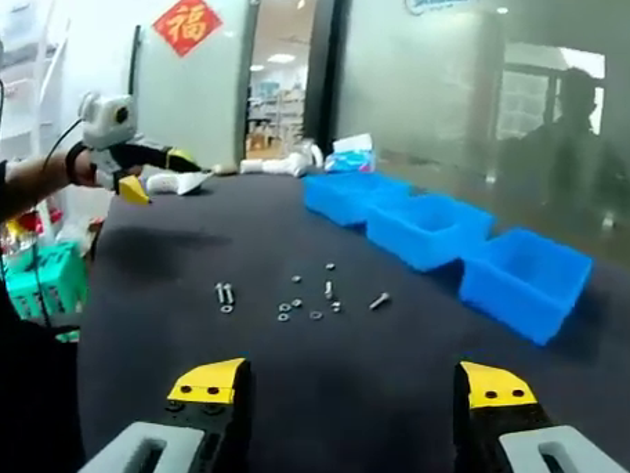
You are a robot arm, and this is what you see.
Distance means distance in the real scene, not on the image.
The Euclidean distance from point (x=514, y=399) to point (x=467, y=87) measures 65.3 cm.
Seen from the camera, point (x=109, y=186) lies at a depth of 28.1 cm.
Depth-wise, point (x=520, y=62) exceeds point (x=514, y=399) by 33.6 cm.
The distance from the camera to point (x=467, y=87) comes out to 51.9 cm.
